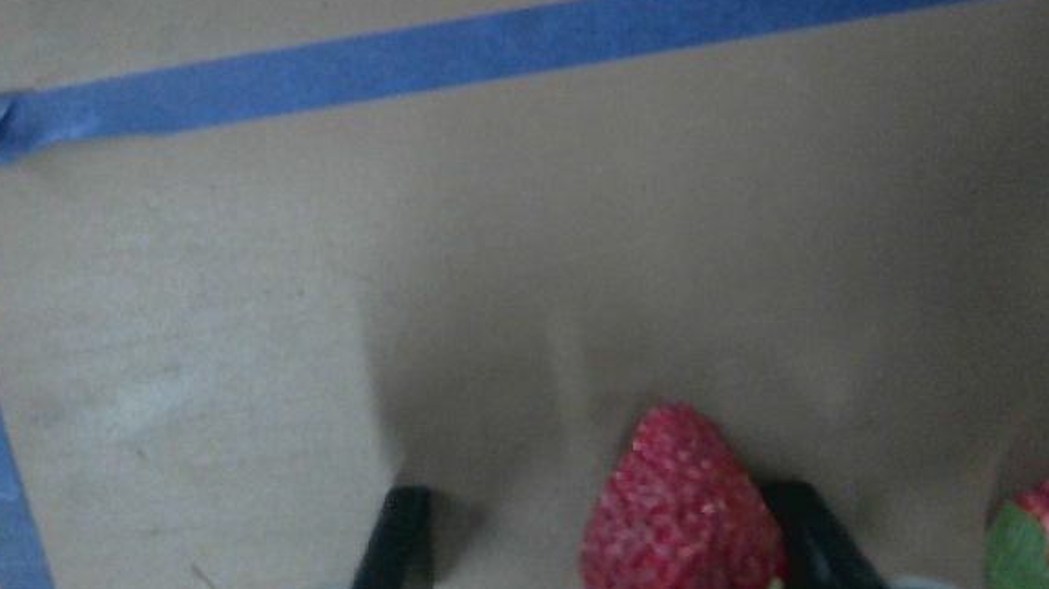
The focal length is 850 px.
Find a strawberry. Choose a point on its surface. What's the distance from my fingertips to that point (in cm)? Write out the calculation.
Where the fingertips would meet: pixel (595, 528), depth ≈ 16.0 cm
Strawberry: pixel (686, 549), depth ≈ 12.1 cm
Forward = object depth - fingertip depth = 12.1 - 16.0 = -3.9 cm
Right of the fingertips ≈ 1.0 cm
Down from the fingertips ≈ -1.1 cm
Straight-line distance = √(forward² + right² + down²) = √((-3.9)² + 1.0² + (-1.1)²) = 4.2 cm
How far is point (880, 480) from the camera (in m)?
0.147
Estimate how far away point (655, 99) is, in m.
0.134
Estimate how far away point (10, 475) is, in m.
0.147
